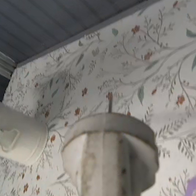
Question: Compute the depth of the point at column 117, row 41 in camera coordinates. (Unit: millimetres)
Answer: Looks like 472 millimetres.

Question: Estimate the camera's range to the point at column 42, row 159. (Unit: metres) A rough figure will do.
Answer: Maybe 0.48 metres.

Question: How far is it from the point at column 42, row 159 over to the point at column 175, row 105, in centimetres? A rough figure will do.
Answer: I'd say 29 centimetres.

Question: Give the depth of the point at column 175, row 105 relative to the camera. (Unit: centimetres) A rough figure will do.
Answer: Maybe 32 centimetres.

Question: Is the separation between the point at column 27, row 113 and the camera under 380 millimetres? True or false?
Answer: False.

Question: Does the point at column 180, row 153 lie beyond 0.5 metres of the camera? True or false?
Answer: False.

